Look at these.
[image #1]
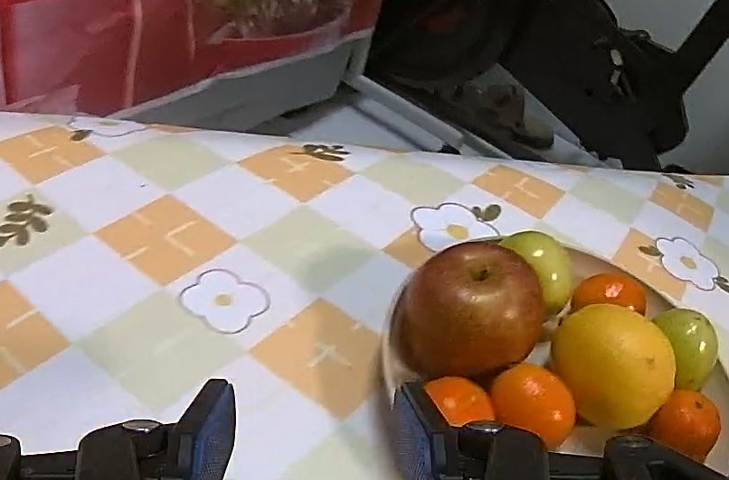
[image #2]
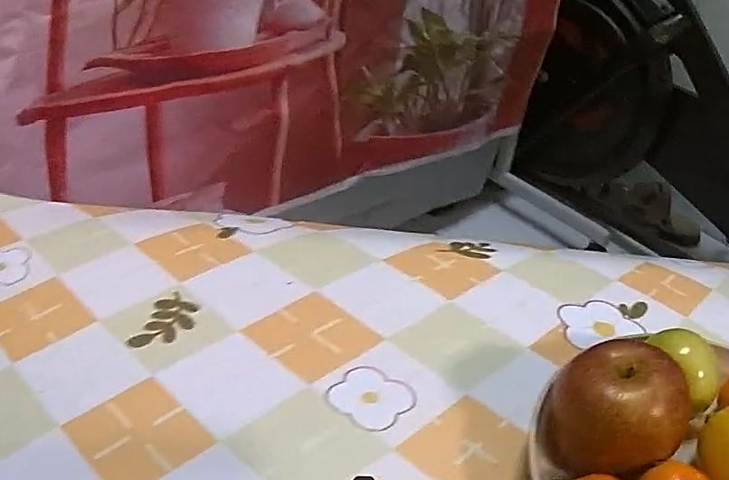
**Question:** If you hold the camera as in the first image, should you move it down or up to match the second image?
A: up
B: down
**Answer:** A

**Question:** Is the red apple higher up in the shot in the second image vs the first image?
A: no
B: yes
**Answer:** A

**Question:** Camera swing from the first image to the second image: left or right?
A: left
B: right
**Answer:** A

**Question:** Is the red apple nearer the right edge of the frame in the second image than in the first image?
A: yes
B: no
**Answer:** A

